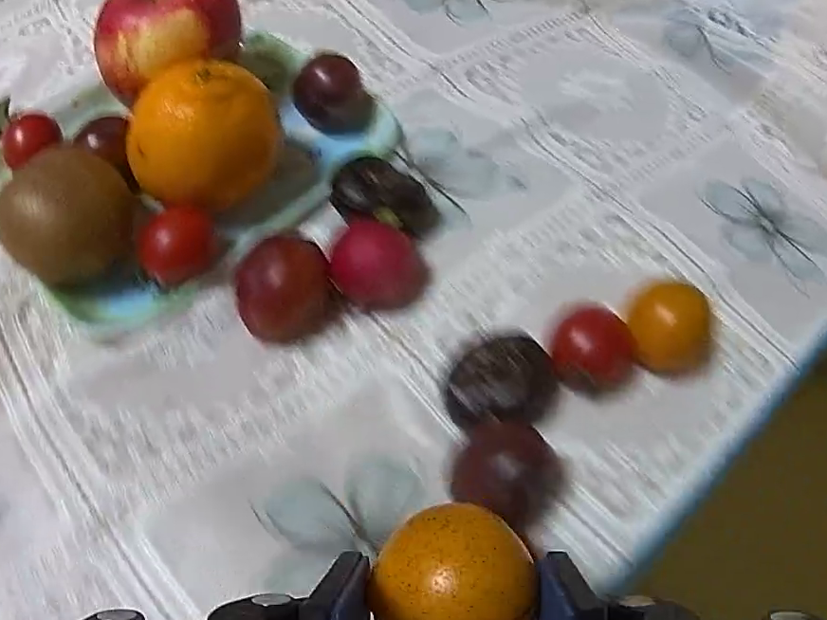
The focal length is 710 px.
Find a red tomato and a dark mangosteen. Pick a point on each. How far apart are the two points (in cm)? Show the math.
Red tomato: at (590, 346), depth ~ 25.7 cm
Dark mangosteen: at (499, 379), depth ~ 25.2 cm
Offset in the image plane ~ 3.6 cm
Depth offset = 25.7 - 25.2 = 0.5 cm
Total distance = sqrt(offset in the image plane**2 + depth offset**2) = sqrt(3.6**2 + 0.5**2) = 3.6 cm
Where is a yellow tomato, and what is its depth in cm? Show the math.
Location: (668, 326)
Edge pixels: (657, 280), (686, 373)
Size in the image = sqrt((686 - 657)**2 + (373 - 280)**2) = 97 px
Actual size ~ 3.8 cm
Depth = focal length * actual size / size in the image = 710 * 3.8 / 97 = 27.8 cm
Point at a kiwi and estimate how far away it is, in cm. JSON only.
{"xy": [64, 227], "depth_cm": 23.5}
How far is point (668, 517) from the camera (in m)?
0.246
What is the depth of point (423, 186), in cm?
31.9
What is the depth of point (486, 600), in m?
0.132
